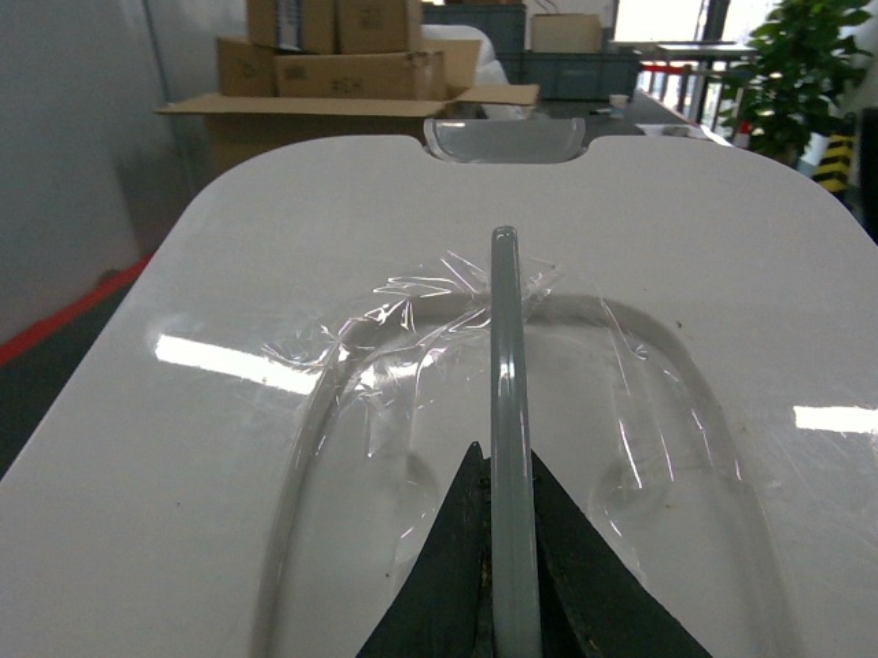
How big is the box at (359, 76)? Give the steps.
Actual size: about 30.2 cm
Opposite edges: (276, 76), (443, 76)
Size in pixels = 443 - 276 = 167 px
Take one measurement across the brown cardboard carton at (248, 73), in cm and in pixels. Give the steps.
Actual size: about 9.2 cm
Opposite edges: (248, 41), (248, 95)
Size in pixels = 95 - 41 = 54 px
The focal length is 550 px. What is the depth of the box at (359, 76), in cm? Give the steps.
Distance from the camera = focal length * actual size / size in pixels = 550 * 30.2 / 167 = 99.5 cm
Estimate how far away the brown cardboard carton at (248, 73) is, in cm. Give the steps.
Distance from the camera = focal length * actual size / size in pixels = 550 * 9.2 / 54 = 93.7 cm
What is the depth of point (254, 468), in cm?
12.1
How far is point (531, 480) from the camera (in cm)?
7.8
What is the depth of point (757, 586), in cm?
10.0
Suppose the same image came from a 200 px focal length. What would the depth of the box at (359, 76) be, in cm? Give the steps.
Distance from the camera = focal length * actual size / size in pixels = 200 * 30.2 / 167 = 36.2 cm
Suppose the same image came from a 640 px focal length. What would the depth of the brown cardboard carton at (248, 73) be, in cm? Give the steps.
Distance from the camera = focal length * actual size / size in pixels = 640 * 9.2 / 54 = 109.0 cm
